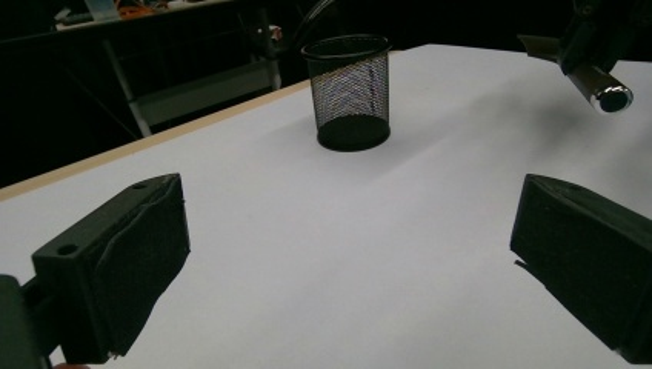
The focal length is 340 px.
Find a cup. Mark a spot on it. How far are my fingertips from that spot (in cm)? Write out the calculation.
Where the fingertips would meet: at (356, 190), depth ≈ 11.2 cm
Cup: at (345, 57), depth ≈ 29.7 cm
Ahead = object depth - fingertip depth = 29.7 - 11.2 = 18.5 cm
Right of the fingertips ≈ 0.7 cm
Down from the fingertips ≈ -11.5 cm
Straight-line distance = √(ahead² + right² + down²) = √(18.5² + 0.7² + (-11.5)²) = 21.8 cm
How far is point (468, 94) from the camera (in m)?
0.445
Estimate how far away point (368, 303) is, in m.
0.198
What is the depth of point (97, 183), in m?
0.363
